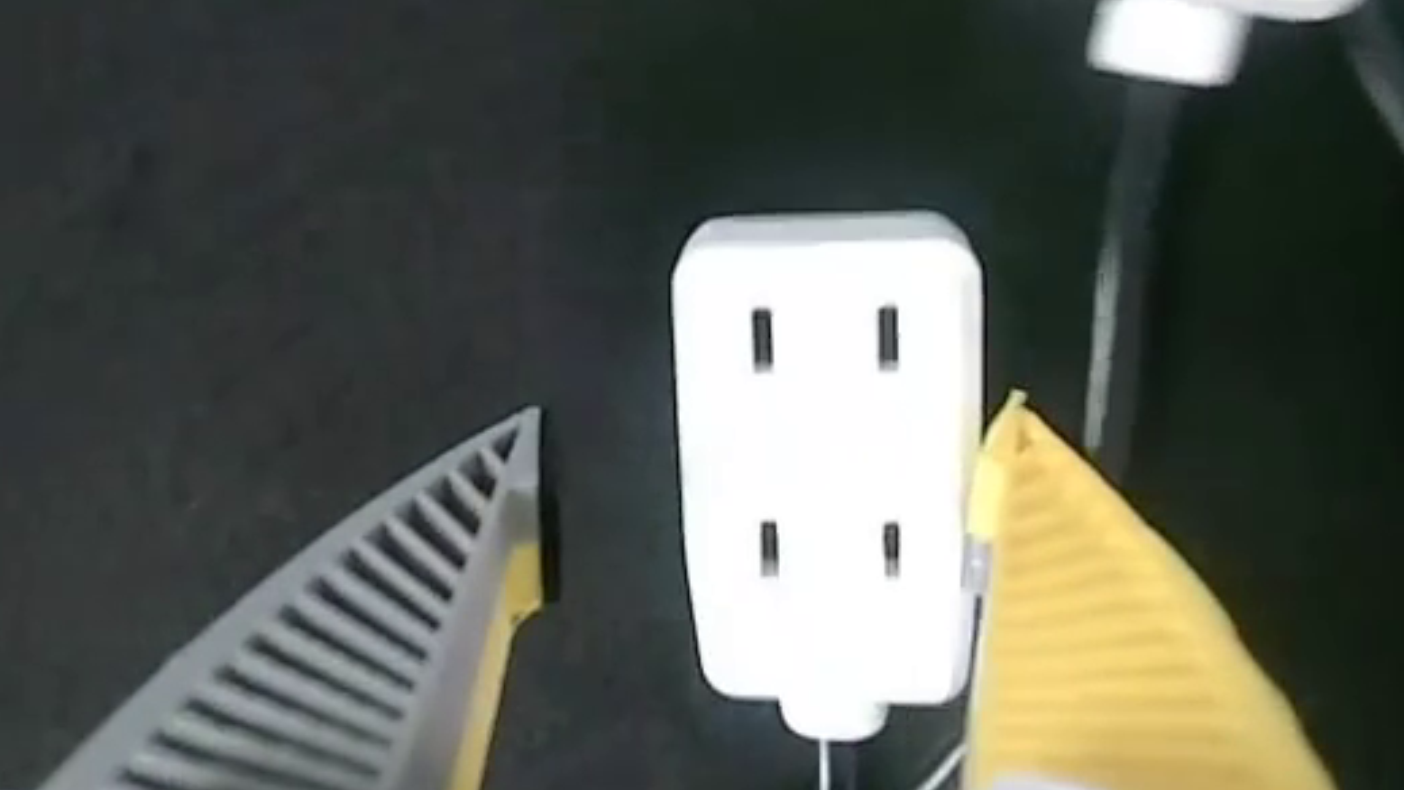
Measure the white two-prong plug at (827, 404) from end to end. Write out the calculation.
Physical span ≈ 5.2 cm
Edge pixels: (827, 217), (827, 739)
Span in the image = 739 − 217 = 522 px
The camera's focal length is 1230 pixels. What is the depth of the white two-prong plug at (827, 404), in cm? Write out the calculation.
Depth = focal length × physical span / span in the image = 1230 × 5.2 / 522 = 12.3 cm
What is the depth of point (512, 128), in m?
0.14
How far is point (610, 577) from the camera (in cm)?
14.9
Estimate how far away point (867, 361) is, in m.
0.11
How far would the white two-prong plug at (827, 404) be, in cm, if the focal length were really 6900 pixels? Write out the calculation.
Depth = focal length × physical span / span in the image = 6900 × 5.2 / 522 = 68.7 cm
